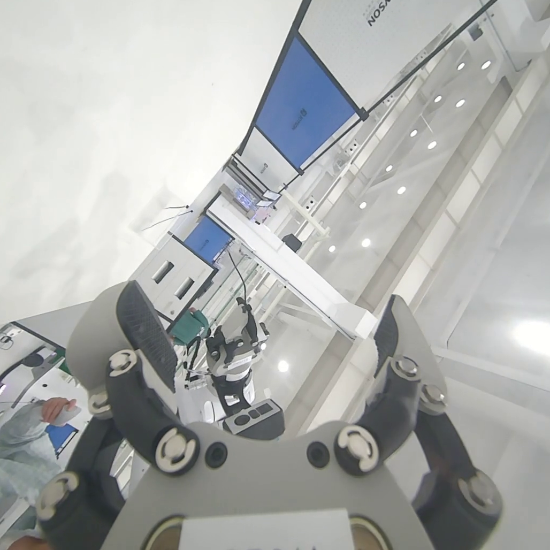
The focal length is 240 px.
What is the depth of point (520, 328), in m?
2.671
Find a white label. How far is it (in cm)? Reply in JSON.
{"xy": [315, 529], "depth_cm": 4.7}
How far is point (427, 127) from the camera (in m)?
4.701
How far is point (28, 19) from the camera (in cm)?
9.5
